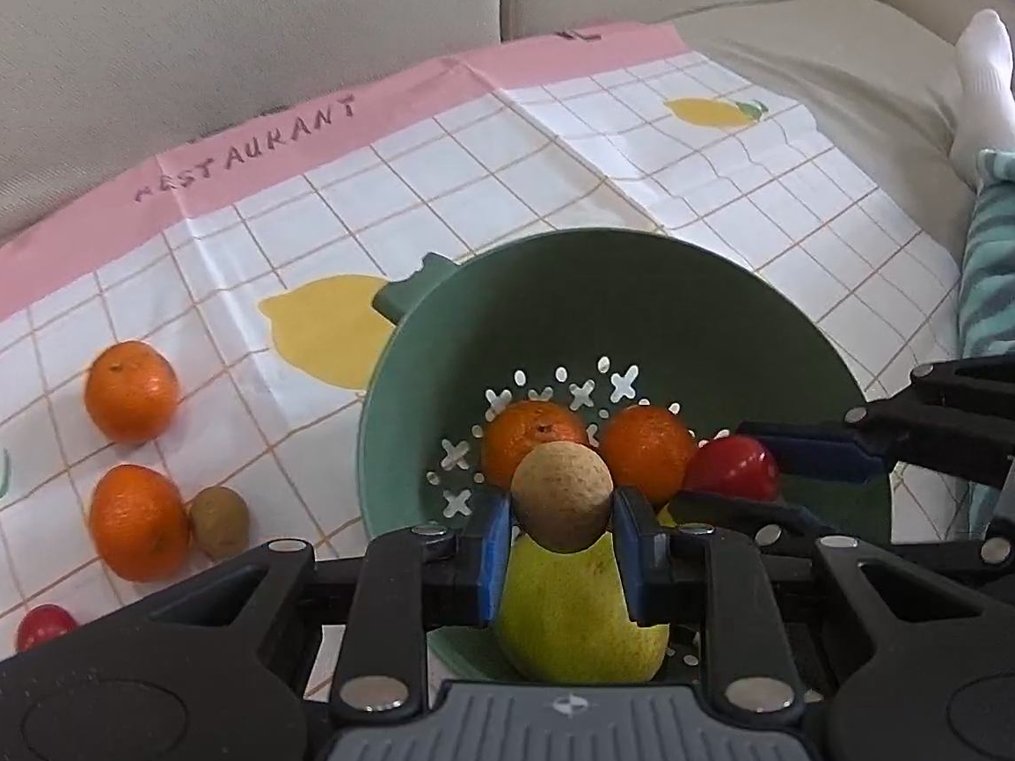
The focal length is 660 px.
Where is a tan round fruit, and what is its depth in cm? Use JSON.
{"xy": [564, 496], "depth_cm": 14.0}
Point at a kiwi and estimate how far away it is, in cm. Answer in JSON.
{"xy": [219, 521], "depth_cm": 22.8}
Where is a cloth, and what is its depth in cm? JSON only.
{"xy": [610, 147], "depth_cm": 43.4}
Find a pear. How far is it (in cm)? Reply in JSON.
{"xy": [580, 618], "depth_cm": 20.2}
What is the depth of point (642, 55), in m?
0.527
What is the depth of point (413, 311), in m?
0.222
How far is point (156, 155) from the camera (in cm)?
37.6
